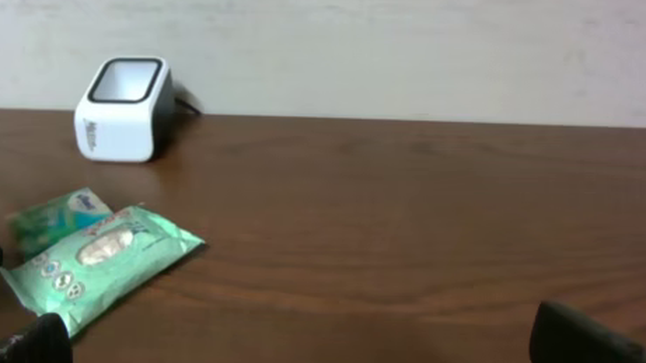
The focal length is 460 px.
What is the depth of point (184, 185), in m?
0.461
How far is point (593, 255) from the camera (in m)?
0.355
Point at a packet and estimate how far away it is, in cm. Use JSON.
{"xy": [108, 257], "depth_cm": 32.7}
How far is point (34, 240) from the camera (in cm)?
34.8
